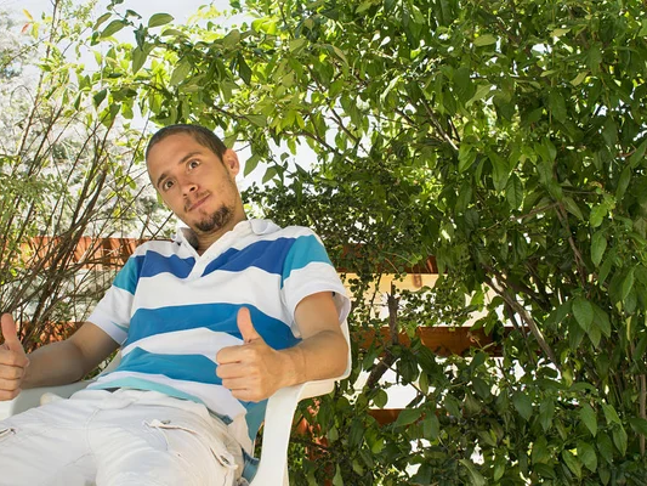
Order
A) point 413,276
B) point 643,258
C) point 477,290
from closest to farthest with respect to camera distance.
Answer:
1. point 643,258
2. point 477,290
3. point 413,276

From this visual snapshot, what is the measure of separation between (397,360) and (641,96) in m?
0.85

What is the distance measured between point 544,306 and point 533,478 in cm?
55

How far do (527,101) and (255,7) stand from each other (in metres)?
0.96

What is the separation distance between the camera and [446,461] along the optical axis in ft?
6.48

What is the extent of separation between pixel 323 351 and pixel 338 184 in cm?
81

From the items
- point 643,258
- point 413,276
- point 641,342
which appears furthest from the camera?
point 413,276

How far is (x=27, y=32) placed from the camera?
3.04m

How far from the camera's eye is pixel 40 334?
8.55ft

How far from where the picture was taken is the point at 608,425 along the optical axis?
6.31 feet

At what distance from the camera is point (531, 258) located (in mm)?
2308

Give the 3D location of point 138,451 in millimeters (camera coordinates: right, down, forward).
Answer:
(-290, 328, 1306)

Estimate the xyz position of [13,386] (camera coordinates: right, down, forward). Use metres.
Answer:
(-0.59, 0.27, 1.58)

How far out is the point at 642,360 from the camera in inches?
79.6

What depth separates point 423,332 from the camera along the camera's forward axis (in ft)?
9.96

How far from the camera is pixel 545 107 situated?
1903 millimetres

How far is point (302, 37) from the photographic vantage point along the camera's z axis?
1.82m

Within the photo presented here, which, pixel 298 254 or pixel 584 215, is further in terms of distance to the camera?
pixel 584 215

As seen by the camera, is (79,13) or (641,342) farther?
(79,13)

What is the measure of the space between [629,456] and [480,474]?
1.36 feet

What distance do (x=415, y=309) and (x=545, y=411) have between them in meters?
0.53

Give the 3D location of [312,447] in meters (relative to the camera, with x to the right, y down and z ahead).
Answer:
(-0.03, 0.58, 2.35)

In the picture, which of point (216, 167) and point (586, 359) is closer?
point (216, 167)
